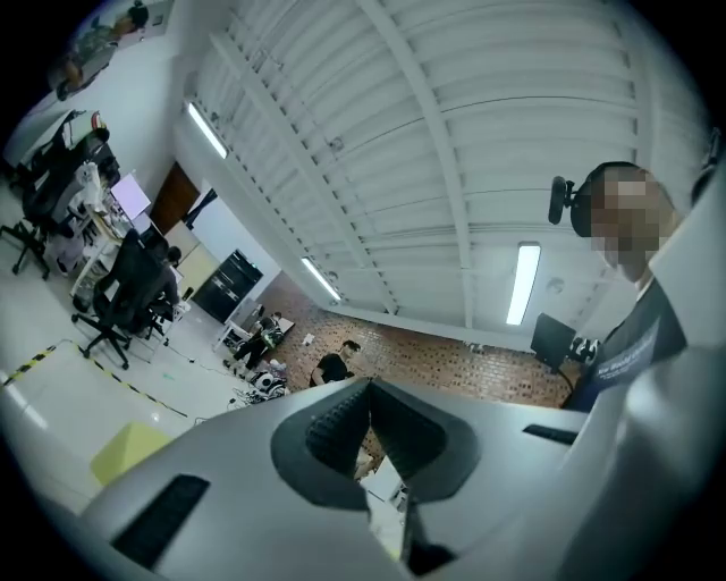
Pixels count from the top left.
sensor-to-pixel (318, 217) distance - 2.58 m
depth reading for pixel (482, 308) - 2.36 m
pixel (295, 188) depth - 2.28 m
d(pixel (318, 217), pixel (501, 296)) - 2.98 m
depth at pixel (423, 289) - 2.75 m
